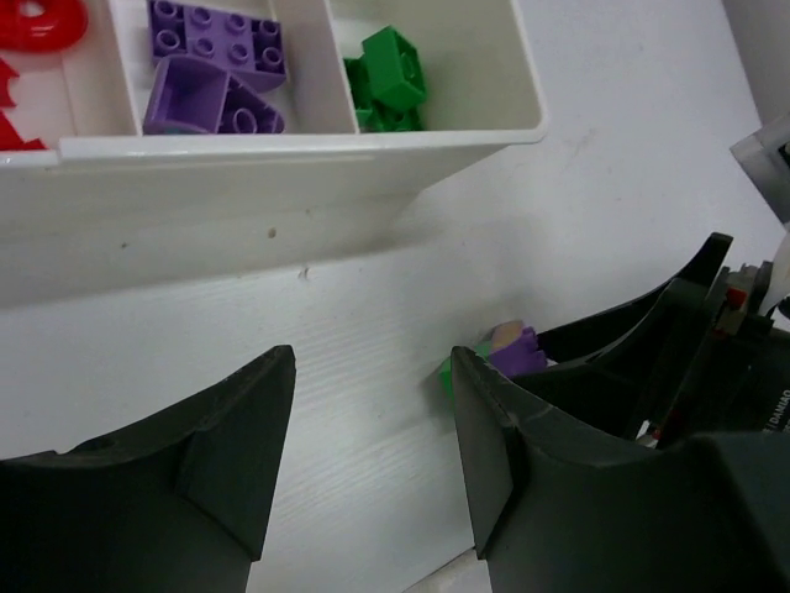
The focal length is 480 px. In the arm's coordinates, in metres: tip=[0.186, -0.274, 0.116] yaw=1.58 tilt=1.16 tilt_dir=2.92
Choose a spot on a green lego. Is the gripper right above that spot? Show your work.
Green lego: at (390, 56)
Going straight down, the gripper lands at: (288, 377)
Offset right in the image ≈ 0.032 m
Offset up in the image ≈ 0.162 m
Image right, in the arm's axes = (cos(yaw), sin(yaw)) = (cos(1.58), sin(1.58)) = (-0.009, 1.000)
Image up, in the arm's axes = (-sin(yaw), cos(yaw)) = (-1.000, -0.009)
Move = offset right × image right + offset up × image up = 0.032 × (-0.009, 1.000) + 0.162 × (-1.000, -0.009) = (-0.162, 0.031) m
Goal = tip + move = (0.186, -0.274) + (-0.162, 0.031) = (0.024, -0.243) m
Distance to move = √((-0.162)² + 0.031²) = 0.165 m
Lined up (within 0.02 m)? 0.165 ≥ 0.02, so no
